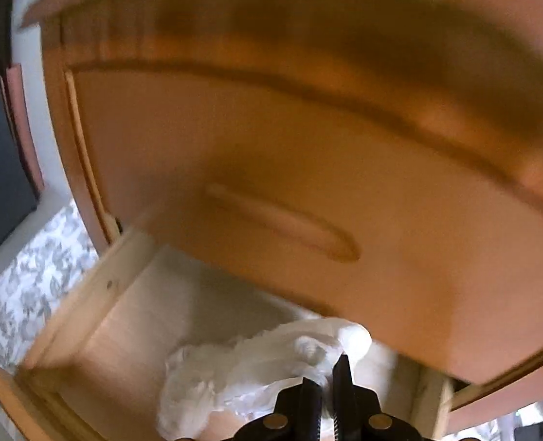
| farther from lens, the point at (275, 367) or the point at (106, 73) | the point at (106, 73) |
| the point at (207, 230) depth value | 207 millimeters |
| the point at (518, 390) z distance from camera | 137 millimeters |
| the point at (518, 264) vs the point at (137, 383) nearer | the point at (518, 264) |
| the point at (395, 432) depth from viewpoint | 58 millimeters |
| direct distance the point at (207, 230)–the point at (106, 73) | 134 millimeters |
